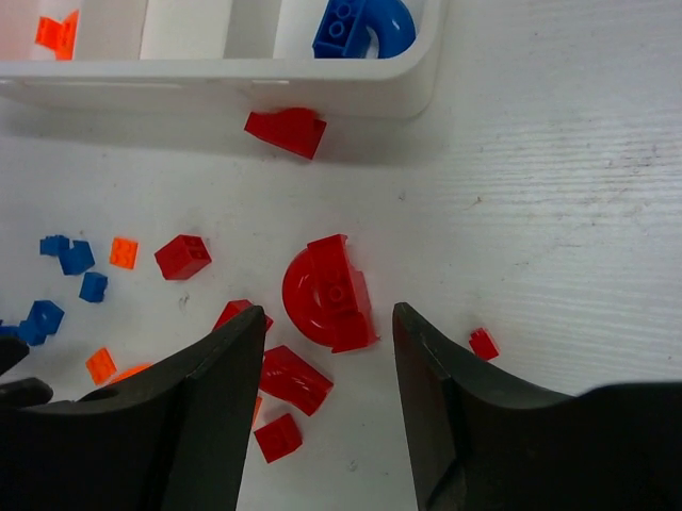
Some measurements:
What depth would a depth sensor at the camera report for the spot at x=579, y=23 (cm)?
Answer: I'd estimate 16.6 cm.
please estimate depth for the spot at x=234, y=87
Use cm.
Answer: Somewhere near 16.3 cm.
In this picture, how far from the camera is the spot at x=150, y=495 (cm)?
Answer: 6.5 cm or so.
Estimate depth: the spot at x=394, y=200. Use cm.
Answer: I'd say 18.9 cm.
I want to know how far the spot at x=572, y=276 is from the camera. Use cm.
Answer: Roughly 16.4 cm from the viewpoint.
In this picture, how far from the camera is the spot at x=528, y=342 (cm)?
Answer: Roughly 16.9 cm.
